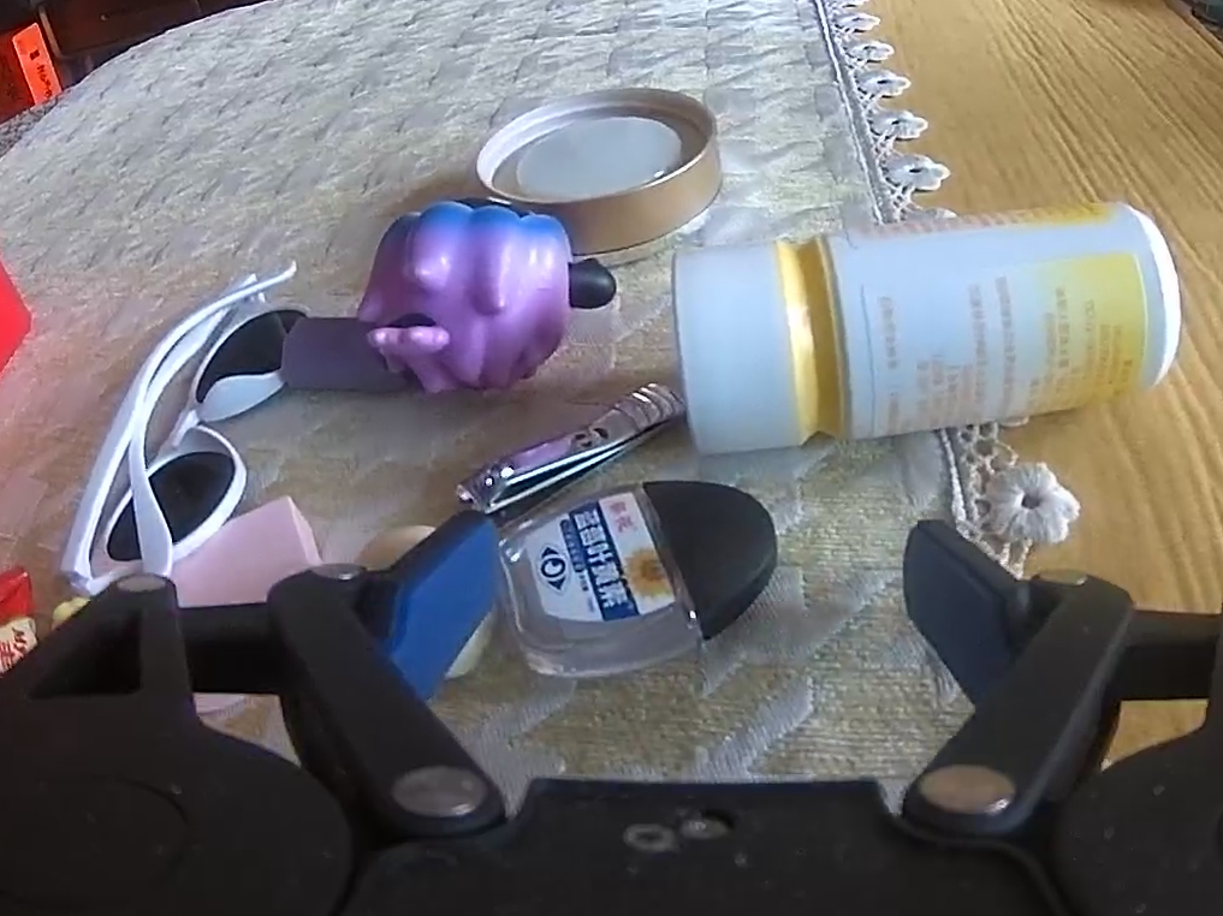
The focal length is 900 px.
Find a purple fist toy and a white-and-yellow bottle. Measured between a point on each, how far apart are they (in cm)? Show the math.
Purple fist toy: at (474, 289), depth ≈ 19.5 cm
White-and-yellow bottle: at (949, 321), depth ≈ 16.9 cm
Gap across the image ≈ 9.9 cm
Depth gap = 19.5 - 16.9 = 2.6 cm
Total distance = √(gap across the image² + depth gap²) = √(9.9² + 2.6²) = 10.2 cm
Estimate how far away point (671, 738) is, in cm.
14.7
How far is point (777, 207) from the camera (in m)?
0.278
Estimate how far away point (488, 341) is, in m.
0.199
